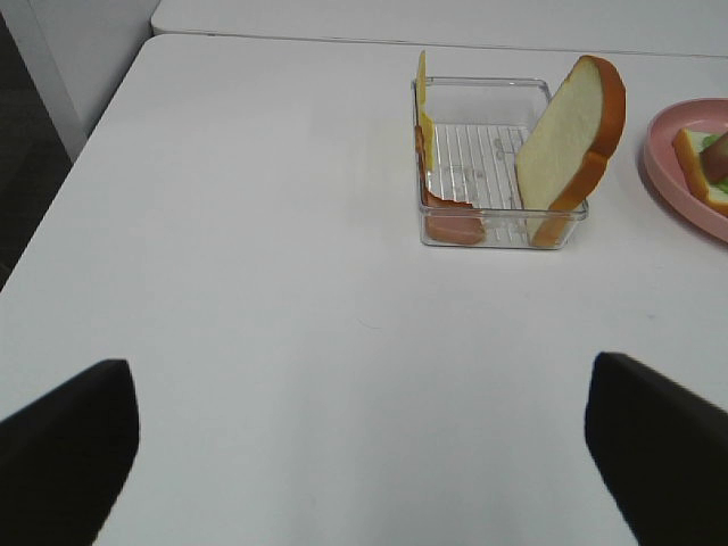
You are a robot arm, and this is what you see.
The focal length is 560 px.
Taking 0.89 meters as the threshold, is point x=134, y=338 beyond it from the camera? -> No.
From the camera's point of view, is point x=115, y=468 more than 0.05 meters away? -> Yes.
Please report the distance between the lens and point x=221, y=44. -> 0.679 meters.
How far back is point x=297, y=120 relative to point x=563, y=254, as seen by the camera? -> 0.110 meters.
